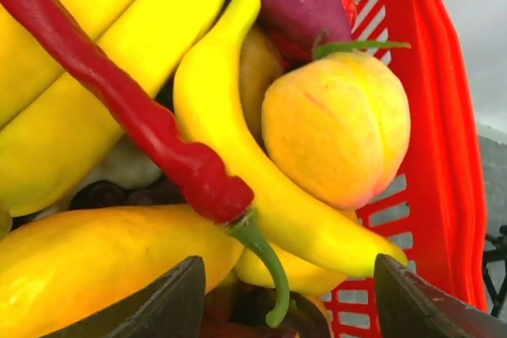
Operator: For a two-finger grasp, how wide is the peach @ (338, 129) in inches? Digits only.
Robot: 3.0
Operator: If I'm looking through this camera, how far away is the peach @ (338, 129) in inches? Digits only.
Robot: 7.4
